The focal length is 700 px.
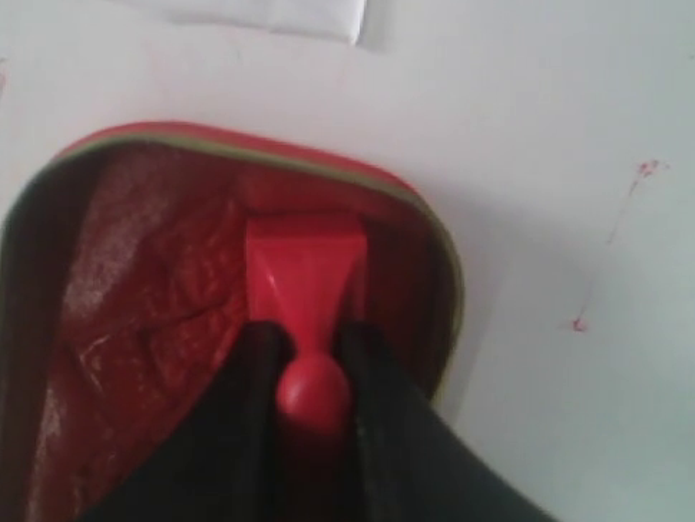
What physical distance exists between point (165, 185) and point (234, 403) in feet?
0.160

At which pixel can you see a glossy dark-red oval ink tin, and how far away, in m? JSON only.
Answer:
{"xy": [139, 324], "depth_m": 0.132}

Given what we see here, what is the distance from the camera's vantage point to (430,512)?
7.2 centimetres

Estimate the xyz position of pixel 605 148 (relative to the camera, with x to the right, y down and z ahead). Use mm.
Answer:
(50, -22, 139)

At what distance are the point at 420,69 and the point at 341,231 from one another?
0.034 metres

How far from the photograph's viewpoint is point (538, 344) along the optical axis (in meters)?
0.151

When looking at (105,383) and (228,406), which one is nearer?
(228,406)

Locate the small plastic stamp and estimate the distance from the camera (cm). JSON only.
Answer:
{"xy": [303, 268], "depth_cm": 11.5}

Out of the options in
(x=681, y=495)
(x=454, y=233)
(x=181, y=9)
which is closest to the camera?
(x=181, y=9)

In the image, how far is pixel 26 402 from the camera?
5.24 inches

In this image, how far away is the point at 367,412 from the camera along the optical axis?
0.093 meters

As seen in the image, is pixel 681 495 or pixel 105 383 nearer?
pixel 105 383

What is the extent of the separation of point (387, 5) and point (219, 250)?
0.176 feet

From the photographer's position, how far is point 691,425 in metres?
0.164

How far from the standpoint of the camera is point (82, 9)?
0.115 metres

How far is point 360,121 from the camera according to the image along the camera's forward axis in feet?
0.425

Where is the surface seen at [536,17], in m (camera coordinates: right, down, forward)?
(0.034, -0.044, 0.129)

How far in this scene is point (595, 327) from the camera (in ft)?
0.499

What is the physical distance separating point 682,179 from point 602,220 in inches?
0.68
